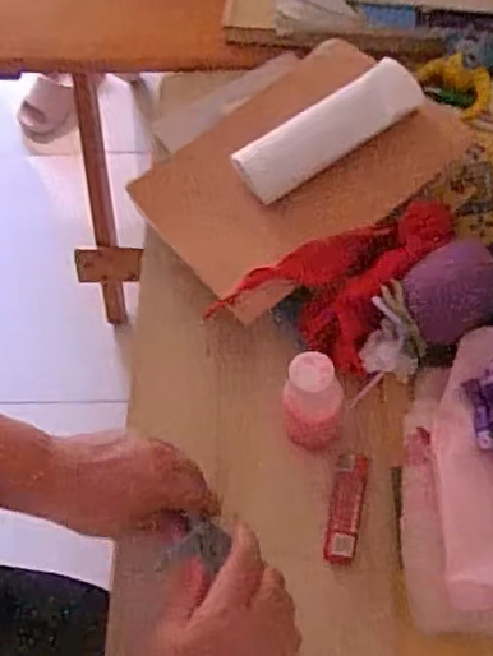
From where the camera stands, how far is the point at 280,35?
29.53 inches

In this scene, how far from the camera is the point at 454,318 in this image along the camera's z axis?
1.826ft

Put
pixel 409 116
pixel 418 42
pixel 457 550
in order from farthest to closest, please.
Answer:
pixel 418 42, pixel 409 116, pixel 457 550

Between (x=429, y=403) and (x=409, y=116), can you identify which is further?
(x=409, y=116)

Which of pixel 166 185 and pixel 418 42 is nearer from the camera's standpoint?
pixel 166 185

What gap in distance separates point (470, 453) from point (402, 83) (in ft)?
1.03

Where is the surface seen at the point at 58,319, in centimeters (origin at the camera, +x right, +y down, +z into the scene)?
(-47.2, -2.0, 185.9)

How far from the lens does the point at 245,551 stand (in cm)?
45.7

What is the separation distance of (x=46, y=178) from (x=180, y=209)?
1195 mm

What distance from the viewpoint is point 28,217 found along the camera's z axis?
1.77 meters

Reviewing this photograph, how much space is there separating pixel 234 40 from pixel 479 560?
0.58 metres

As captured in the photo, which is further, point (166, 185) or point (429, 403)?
point (166, 185)

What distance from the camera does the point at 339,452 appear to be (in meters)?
0.57

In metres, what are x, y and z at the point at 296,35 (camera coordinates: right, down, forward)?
(0.053, -0.300, 0.748)

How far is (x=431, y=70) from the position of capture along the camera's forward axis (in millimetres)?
721

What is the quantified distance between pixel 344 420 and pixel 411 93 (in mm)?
283

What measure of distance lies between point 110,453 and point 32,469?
52mm

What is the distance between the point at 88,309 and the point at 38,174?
35.1 centimetres

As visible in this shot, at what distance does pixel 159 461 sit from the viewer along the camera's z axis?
0.48 meters

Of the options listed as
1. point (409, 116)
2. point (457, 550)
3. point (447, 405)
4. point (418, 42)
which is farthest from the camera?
point (418, 42)

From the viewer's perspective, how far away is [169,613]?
1.450ft

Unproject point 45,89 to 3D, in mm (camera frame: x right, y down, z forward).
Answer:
(-432, -514, 1602)

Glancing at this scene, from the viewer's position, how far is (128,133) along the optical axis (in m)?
1.61
